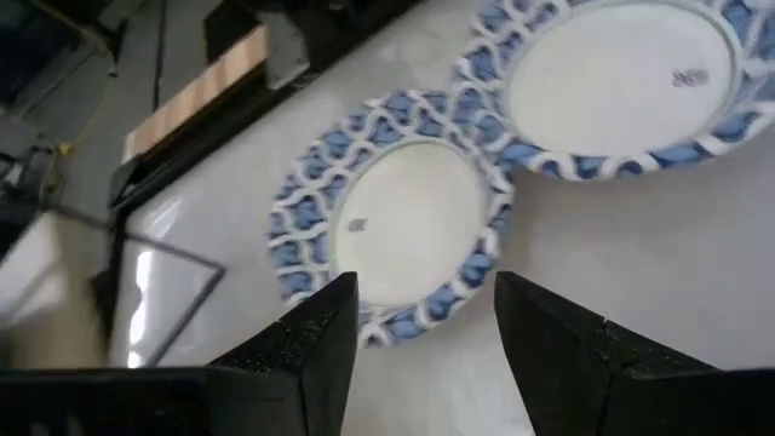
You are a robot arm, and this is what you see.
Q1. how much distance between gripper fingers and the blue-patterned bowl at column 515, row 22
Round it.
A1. 28 cm

